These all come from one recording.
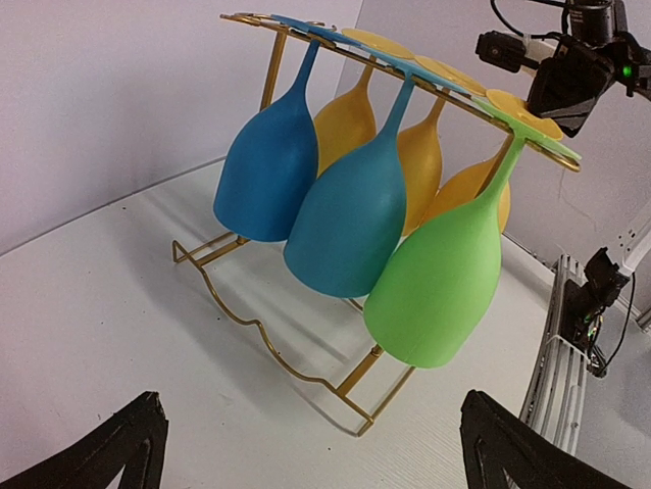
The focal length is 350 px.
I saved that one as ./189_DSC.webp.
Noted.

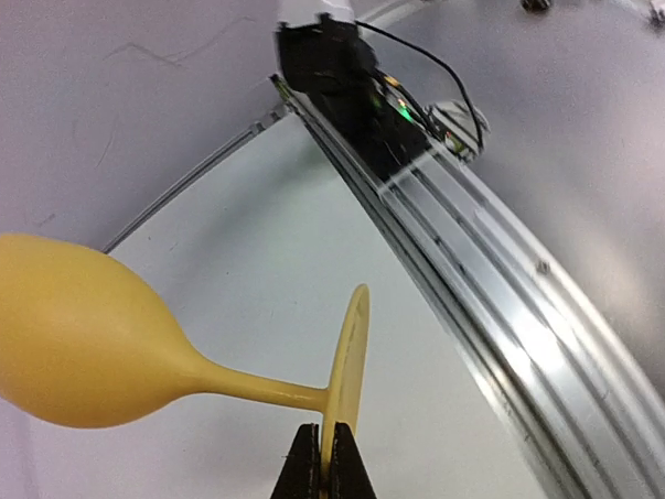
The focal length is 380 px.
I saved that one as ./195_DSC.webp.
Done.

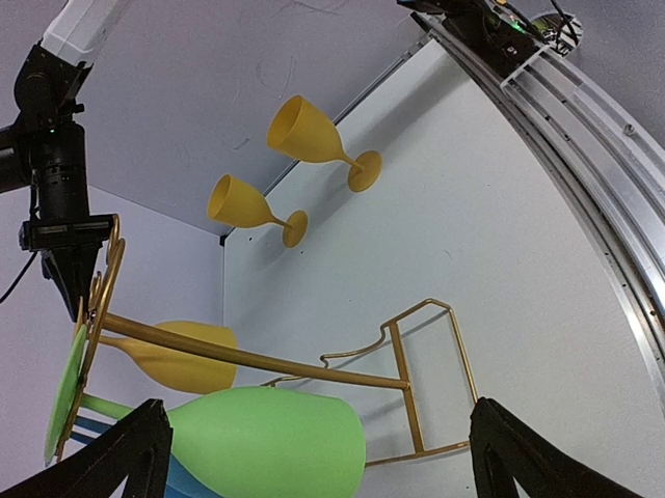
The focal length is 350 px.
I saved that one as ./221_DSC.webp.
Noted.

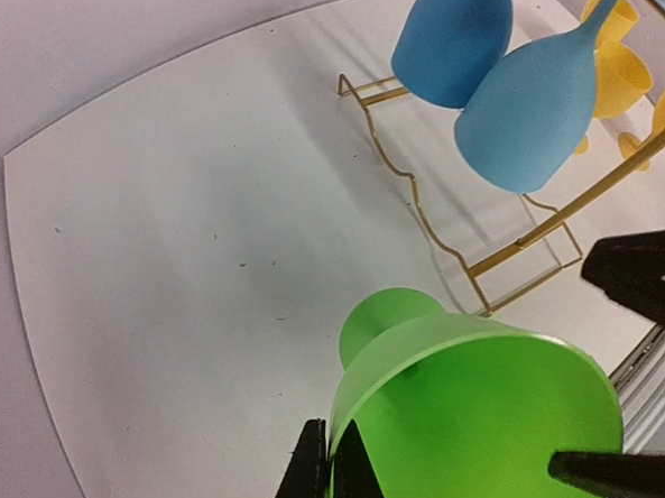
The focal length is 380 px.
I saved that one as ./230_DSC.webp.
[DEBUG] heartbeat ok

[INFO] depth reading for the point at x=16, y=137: 455 mm
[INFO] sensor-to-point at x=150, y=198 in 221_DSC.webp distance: 824 mm
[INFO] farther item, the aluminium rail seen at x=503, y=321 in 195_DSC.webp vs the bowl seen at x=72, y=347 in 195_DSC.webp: the aluminium rail
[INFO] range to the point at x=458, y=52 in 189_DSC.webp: 678 mm
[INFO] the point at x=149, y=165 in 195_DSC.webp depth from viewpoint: 548 mm
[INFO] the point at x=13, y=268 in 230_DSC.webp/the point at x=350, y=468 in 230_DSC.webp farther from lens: the point at x=13, y=268 in 230_DSC.webp
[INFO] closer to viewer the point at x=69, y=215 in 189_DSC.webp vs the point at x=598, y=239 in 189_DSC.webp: the point at x=69, y=215 in 189_DSC.webp
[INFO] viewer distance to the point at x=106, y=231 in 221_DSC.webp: 311 mm
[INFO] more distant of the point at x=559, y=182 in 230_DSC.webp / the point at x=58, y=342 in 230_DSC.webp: the point at x=559, y=182 in 230_DSC.webp
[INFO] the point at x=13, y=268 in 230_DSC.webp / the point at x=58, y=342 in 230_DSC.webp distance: 142 mm
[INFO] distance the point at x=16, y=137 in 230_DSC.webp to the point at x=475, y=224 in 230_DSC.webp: 706 mm
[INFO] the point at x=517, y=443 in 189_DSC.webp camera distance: 64 mm
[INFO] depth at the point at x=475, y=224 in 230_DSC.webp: 437 mm
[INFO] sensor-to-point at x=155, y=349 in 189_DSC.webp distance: 367 mm
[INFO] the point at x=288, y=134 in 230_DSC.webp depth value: 467 mm
